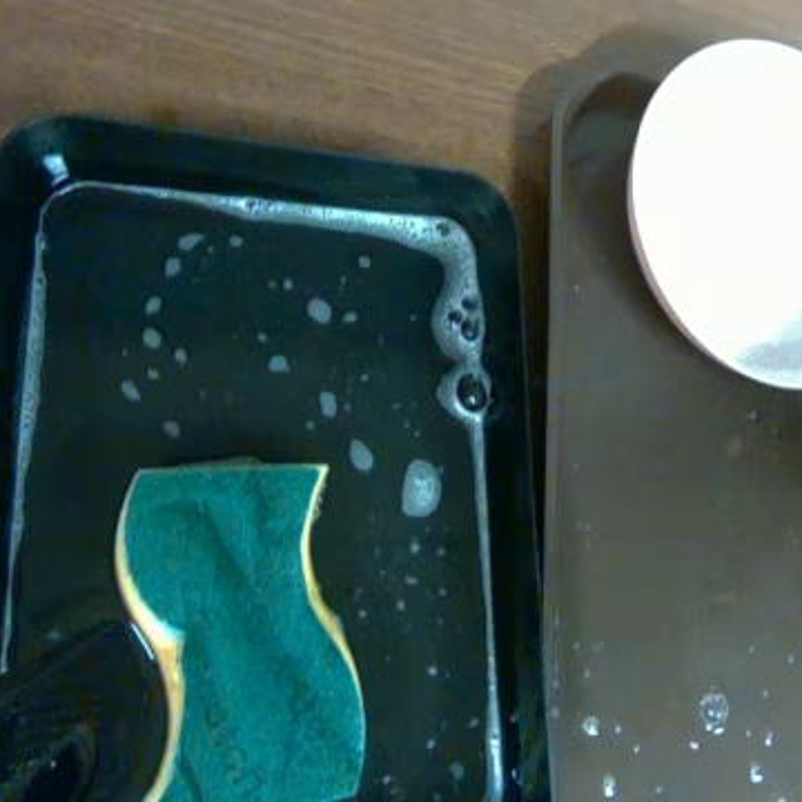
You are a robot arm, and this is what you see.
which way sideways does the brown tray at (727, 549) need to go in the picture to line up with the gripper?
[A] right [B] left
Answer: [B] left
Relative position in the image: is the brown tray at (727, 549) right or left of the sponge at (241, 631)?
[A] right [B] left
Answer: [A] right
